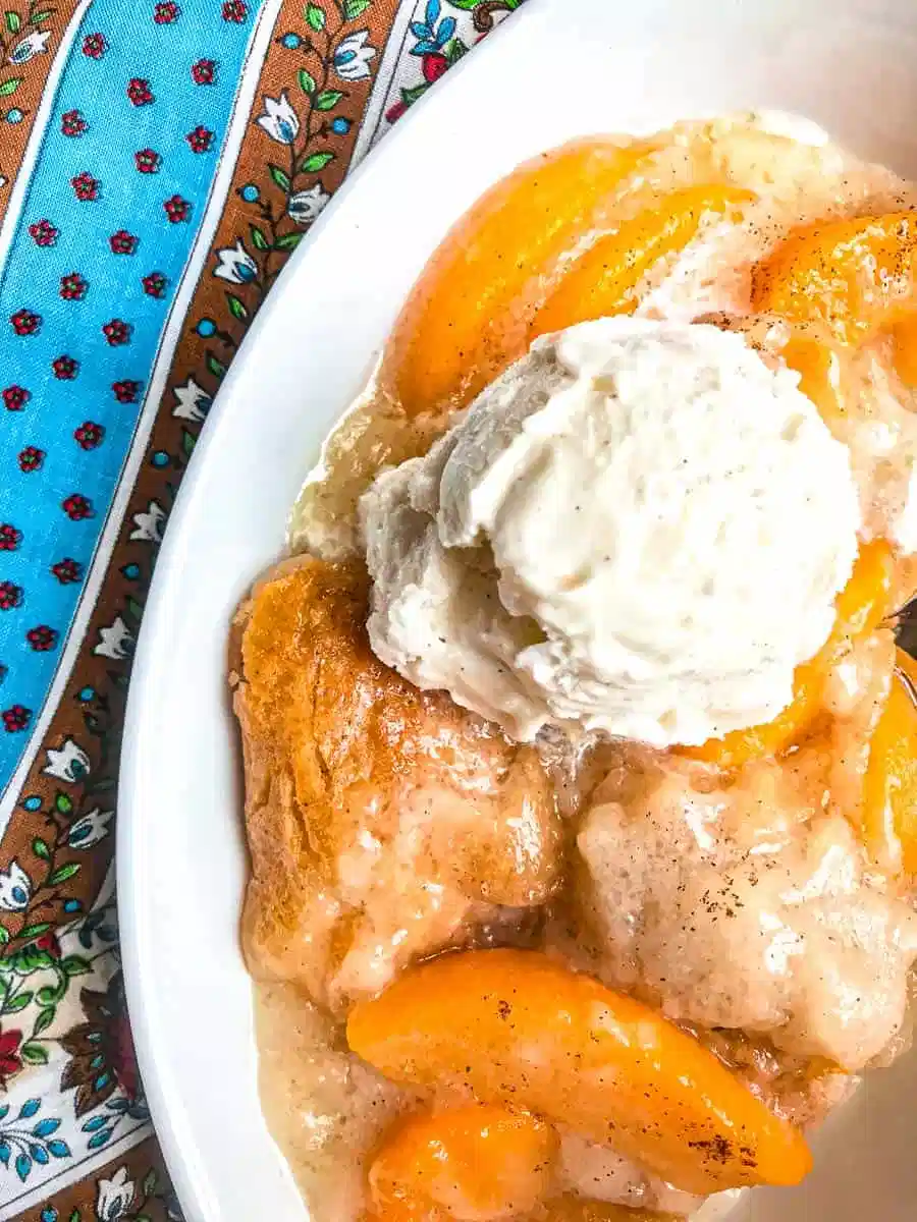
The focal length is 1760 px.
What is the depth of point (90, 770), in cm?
26.5
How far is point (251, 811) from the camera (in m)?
0.25
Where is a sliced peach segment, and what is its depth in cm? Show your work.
Position in the image: (579, 1067)
Opposite edges: (387, 990), (809, 1159)
Span in the image = √((809 - 387)² + (1159 - 990)²) = 455 px
Real span ≈ 6.1 cm
Distance from the camera = focal length · real span / span in the image = 1760 · 6.1 / 455 = 23.6 cm
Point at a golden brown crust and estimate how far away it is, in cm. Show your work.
Position in the image: (369, 795)
Opposite edges: (281, 564), (428, 949)
Span in the image = √((428 - 281)² + (949 - 564)²) = 412 px
Real span ≈ 5.7 cm
Distance from the camera = focal length · real span / span in the image = 1760 · 5.7 / 412 = 24.3 cm
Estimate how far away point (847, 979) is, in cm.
23.6
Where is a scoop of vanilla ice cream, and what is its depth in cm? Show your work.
Position in the image: (617, 538)
Opposite edges: (372, 607), (849, 471)
Span in the image = √((849 - 372)² + (607 - 471)²) = 496 px
Real span ≈ 6.1 cm
Distance from the camera = focal length · real span / span in the image = 1760 · 6.1 / 496 = 21.6 cm
